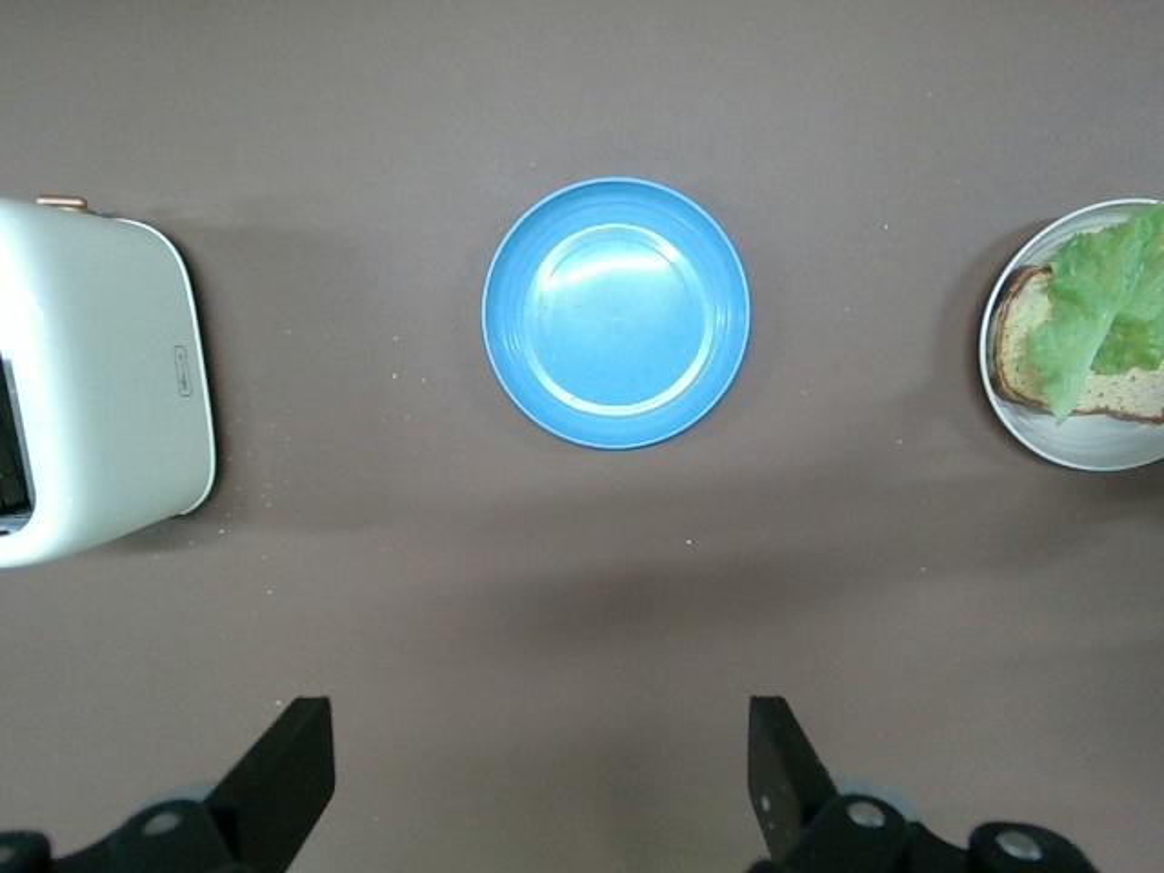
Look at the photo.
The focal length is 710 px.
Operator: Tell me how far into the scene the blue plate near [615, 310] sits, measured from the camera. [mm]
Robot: Depth: 541 millimetres.
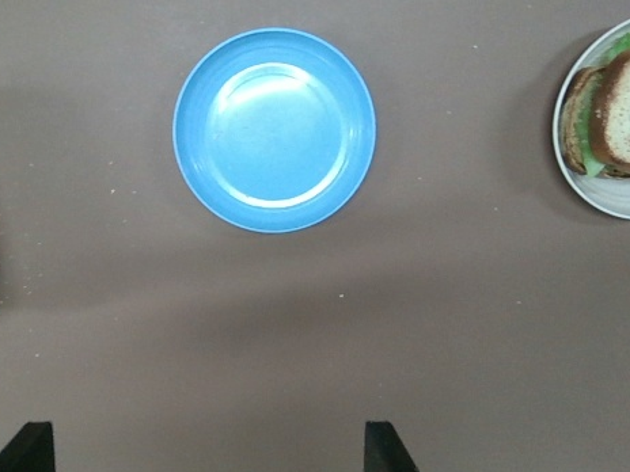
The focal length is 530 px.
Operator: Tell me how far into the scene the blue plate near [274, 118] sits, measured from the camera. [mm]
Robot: Depth: 532 millimetres.
